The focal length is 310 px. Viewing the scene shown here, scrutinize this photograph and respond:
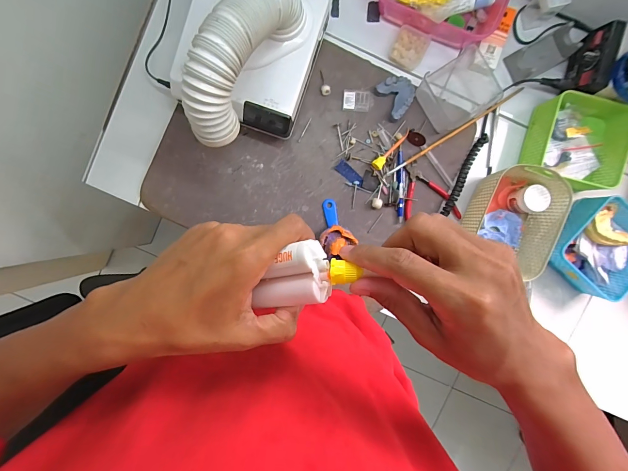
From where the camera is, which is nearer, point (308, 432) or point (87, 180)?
point (308, 432)

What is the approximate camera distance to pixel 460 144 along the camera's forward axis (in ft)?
1.76

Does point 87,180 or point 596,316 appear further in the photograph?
point 596,316

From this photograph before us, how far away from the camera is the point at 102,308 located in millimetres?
202

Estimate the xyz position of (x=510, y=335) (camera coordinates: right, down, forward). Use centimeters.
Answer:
(11.1, 5.6, 17.7)

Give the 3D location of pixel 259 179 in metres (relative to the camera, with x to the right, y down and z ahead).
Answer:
(-0.094, -0.097, 0.542)

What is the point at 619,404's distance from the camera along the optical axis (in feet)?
2.33

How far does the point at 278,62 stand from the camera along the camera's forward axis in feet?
1.52

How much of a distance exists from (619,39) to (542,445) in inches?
21.45

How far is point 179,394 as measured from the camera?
0.23 m

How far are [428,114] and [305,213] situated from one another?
0.27 m

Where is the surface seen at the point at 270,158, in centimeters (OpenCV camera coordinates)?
(-7.5, -13.2, 53.8)

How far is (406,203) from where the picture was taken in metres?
0.54

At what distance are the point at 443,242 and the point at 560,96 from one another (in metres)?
0.47

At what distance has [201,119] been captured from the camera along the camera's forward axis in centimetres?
38.8

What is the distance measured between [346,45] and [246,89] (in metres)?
0.20

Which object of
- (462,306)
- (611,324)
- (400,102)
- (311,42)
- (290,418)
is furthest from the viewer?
(611,324)

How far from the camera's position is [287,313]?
223 mm

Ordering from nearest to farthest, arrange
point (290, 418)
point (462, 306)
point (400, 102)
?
point (462, 306), point (290, 418), point (400, 102)

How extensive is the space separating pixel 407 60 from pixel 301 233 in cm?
44.4

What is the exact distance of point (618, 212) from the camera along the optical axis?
50.6cm

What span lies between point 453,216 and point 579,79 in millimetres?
269

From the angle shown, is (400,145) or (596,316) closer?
(400,145)
